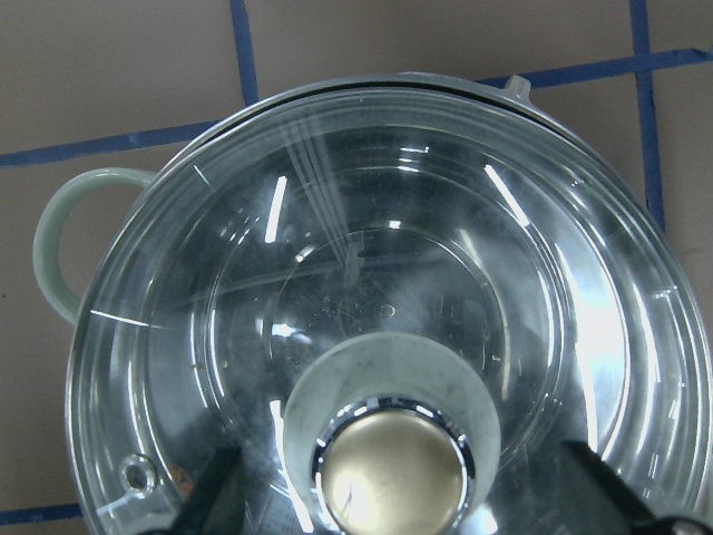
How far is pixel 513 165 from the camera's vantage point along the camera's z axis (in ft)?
0.643

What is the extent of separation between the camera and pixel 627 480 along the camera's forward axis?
205 millimetres

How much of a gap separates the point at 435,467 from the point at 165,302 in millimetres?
129

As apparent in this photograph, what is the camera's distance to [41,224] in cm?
20.9

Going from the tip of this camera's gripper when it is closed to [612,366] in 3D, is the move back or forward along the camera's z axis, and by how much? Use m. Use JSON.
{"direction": "forward", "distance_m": 0.047}

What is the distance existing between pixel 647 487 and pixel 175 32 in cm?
34.6

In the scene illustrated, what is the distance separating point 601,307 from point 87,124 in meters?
0.315

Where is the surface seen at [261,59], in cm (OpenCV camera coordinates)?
(-6.3, -12.7, 32.0)

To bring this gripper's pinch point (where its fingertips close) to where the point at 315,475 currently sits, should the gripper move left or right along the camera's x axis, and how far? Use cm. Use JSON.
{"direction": "left", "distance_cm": 2.4}

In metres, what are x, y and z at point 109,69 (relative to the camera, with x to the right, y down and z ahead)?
(-0.160, -0.123, 0.323)

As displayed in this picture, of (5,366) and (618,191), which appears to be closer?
(618,191)

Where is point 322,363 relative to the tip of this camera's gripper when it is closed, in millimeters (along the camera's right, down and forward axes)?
(-24, -29, 2)

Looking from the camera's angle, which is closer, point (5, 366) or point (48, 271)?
point (48, 271)

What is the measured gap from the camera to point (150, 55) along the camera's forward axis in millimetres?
322

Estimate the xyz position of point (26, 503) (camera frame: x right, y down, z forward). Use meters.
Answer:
(-0.234, 0.166, 0.354)

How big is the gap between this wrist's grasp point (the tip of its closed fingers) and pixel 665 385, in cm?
11.0

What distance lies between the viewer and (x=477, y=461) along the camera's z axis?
6.13 inches

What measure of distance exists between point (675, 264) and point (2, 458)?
419mm

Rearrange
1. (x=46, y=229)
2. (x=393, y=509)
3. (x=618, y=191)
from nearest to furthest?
(x=393, y=509), (x=618, y=191), (x=46, y=229)

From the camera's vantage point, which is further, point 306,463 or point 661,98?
point 661,98

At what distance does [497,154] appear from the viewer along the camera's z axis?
0.638 ft

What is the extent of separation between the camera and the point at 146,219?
19.3cm

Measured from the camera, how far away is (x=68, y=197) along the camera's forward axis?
0.208 metres

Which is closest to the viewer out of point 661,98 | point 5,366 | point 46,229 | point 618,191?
point 618,191

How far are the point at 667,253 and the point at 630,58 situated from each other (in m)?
0.184

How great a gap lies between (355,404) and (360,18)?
0.843 feet

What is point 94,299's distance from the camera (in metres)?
0.194
